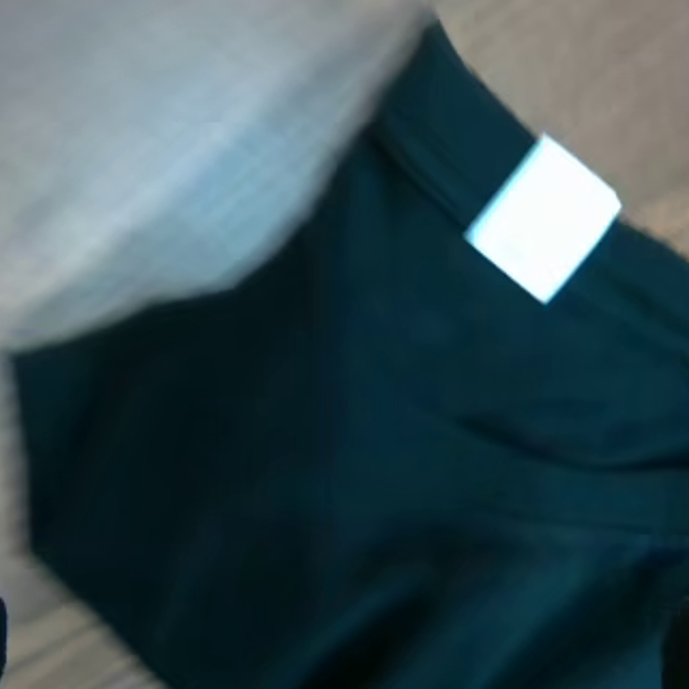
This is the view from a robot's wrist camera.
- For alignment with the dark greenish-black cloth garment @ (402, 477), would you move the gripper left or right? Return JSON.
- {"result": "right"}
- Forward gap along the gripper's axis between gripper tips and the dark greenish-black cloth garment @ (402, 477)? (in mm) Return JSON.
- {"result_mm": 148}
